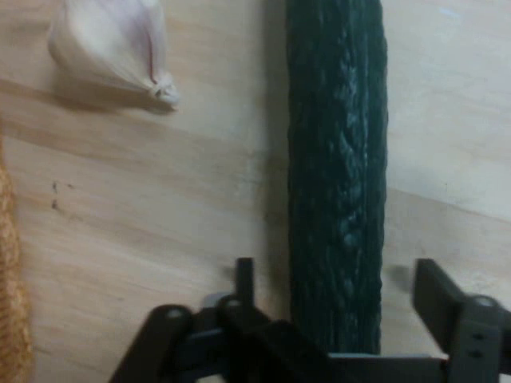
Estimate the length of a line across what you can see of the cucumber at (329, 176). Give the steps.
Physical size ≈ 3.8 cm
Edges: (288, 177), (384, 176)
Size in the image = √((384 − 288)² + (177 − 176)²) = 96 px
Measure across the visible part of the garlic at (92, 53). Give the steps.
Physical size ≈ 4.4 cm
Edges: (50, 53), (165, 53)
Size in the image = 165 − 50 = 115 px
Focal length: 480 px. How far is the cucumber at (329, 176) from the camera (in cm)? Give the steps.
Distance from the camera = focal length × physical size / size in the image = 480 × 3.8 / 96 = 19.0 cm
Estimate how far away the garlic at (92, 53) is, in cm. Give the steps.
Distance from the camera = focal length × physical size / size in the image = 480 × 4.4 / 115 = 18.4 cm
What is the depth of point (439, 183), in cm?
21.3
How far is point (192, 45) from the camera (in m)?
0.219
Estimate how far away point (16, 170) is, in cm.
22.0
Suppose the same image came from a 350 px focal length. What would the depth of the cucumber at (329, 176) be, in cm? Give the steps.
Distance from the camera = focal length × physical size / size in the image = 350 × 3.8 / 96 = 13.9 cm
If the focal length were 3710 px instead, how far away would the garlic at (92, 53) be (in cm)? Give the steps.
Distance from the camera = focal length × physical size / size in the image = 3710 × 4.4 / 115 = 141.9 cm
